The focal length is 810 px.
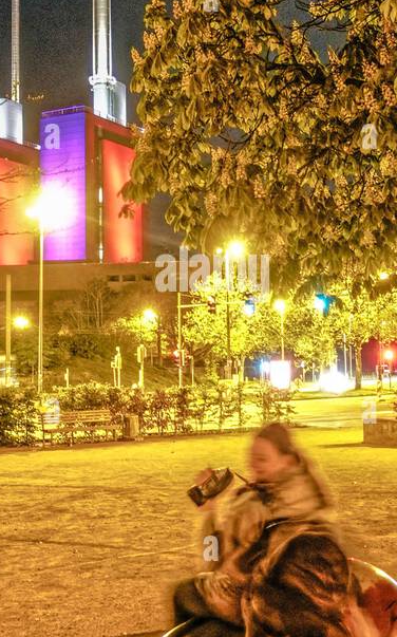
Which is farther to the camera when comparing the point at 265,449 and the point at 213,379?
the point at 213,379

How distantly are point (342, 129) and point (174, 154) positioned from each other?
45.0 inches

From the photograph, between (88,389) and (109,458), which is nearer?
(109,458)

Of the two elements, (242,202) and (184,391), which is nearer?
(242,202)

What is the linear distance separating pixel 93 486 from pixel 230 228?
957cm

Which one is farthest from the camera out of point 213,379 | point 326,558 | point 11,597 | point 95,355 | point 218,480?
point 95,355

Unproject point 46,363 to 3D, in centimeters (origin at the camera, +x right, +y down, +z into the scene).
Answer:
(-1133, 340, 6084)

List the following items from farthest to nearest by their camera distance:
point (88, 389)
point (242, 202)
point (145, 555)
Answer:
1. point (88, 389)
2. point (145, 555)
3. point (242, 202)

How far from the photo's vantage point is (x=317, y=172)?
547 cm

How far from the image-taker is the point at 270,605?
310 centimetres

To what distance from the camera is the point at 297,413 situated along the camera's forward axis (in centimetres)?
3397

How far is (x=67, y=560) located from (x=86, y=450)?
12.6 metres

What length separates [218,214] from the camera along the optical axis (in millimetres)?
5316

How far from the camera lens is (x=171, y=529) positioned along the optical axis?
32.7 feet

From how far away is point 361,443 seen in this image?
830 inches

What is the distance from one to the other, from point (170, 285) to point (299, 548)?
26.8m

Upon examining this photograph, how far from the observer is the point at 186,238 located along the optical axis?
18.8 ft

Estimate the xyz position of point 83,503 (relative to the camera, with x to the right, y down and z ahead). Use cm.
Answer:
(-173, 280, 1227)

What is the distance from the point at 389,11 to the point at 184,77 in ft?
4.47

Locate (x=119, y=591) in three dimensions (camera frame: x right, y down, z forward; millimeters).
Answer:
(-693, 2408, 7152)

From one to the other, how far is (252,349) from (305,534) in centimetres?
4090

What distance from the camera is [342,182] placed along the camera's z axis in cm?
561

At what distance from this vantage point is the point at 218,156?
17.9ft
